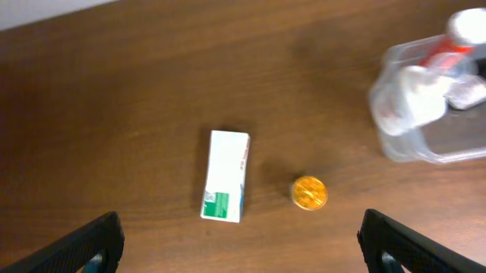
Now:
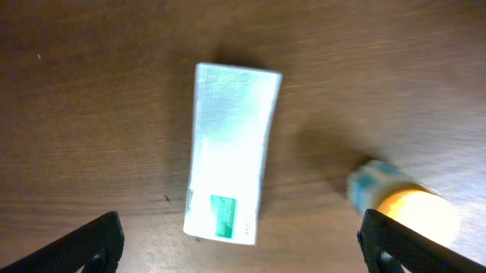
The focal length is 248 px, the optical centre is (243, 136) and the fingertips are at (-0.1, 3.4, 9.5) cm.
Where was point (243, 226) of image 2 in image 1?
[232, 210]
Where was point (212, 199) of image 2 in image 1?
[216, 194]
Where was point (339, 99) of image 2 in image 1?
[279, 147]
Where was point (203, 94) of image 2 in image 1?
[214, 143]
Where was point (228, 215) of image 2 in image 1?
[224, 203]
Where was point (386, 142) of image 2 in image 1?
[306, 167]
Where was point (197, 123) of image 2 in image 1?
[210, 160]
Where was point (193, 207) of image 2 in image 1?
[206, 200]
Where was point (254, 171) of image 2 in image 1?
[237, 178]
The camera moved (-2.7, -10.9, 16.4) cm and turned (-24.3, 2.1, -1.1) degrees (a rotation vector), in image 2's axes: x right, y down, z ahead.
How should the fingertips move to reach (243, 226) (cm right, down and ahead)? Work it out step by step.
Match in image 1: (232, 210)
Lens distortion: small
Without the rotation = (232, 210) rotated by (24.3, -2.1, 1.1) degrees = (223, 102)
Disparity in y = 102 − 226 = -124 px
Pixels from centre = 102 − 136 = -34 px
Depth = (focal length × move down − pixels from centre × move ahead) ÷ disparity = (248 × (-10.9) − (-34) × 16.4) ÷ (-124) = (-2703.2 − (-557.6)) ÷ (-124) = -2145.6 ÷ (-124) = 17.3 cm
Right of the camera = (x − centre x) × depth ÷ focal length = (243 − 243) × 17.3 ÷ 248 = 0.0 cm
Down from the camera = (y − centre y) × depth ÷ focal length = (226 − 136) × 17.3 ÷ 248 = 6.3 cm
Offset = (right, down, depth) − fingertips = (0.0, 6.3, 17.3) − (-0.1, 3.4, 9.5) = (0.1, 2.9, 7.8) cm
Would the fingertips close on that exact spot? no
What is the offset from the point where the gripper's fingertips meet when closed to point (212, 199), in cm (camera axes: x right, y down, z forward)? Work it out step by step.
Match in image 1: (216, 194)
Lens distortion: small
Without the rotation = (216, 194) rotated by (24.3, -2.1, 1.1) degrees = (207, 87)
Disparity in y = 87 − 199 = -112 px
Pixels from centre = 87 − 136 = -49 px
Depth = (focal length × move down − pixels from centre × move ahead) ÷ disparity = (248 × (-10.9) − (-49) × 16.4) ÷ (-112) = (-2703.2 − (-803.6)) ÷ (-112) = -1899.6 ÷ (-112) = 17.0 cm
Right of the camera = (x − centre x) × depth ÷ focal length = (212 − 243) × 17.0 ÷ 248 = -2.1 cm
Down from the camera = (y − centre y) × depth ÷ focal length = (199 − 136) × 17.0 ÷ 248 = 4.3 cm
Offset = (right, down, depth) − fingertips = (-2.1, 4.3, 17.0) − (-0.1, 3.4, 9.5) = (-2.0, 0.9, 7.5) cm
Would the fingertips close on that exact spot? no
